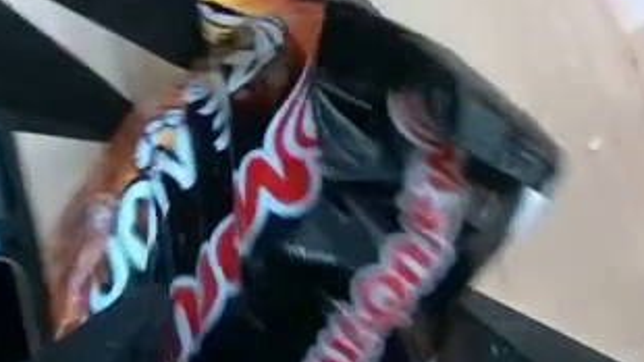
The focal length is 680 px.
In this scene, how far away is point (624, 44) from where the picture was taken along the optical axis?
0.410ft

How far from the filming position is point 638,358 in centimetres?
12.3

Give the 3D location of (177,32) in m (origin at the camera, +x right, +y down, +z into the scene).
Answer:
(-0.032, -0.033, 0.151)

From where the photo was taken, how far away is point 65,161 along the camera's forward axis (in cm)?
22.0

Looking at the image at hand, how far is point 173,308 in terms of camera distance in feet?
0.371

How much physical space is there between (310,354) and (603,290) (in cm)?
5.6

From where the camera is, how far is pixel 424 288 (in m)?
0.103

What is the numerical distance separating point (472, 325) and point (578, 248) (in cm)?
4.3

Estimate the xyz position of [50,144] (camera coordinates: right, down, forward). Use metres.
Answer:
(-0.092, -0.012, 0.225)

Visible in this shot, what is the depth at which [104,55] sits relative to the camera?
0.662 ft

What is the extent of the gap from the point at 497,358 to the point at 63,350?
0.053 meters

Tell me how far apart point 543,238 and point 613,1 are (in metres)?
0.043

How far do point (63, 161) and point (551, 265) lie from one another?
0.517ft

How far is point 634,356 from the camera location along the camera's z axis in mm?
123

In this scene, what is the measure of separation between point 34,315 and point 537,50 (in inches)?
6.70

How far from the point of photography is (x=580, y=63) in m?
0.129

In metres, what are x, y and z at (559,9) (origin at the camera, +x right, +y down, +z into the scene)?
(0.043, -0.031, 0.131)

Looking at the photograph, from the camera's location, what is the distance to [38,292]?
219 mm
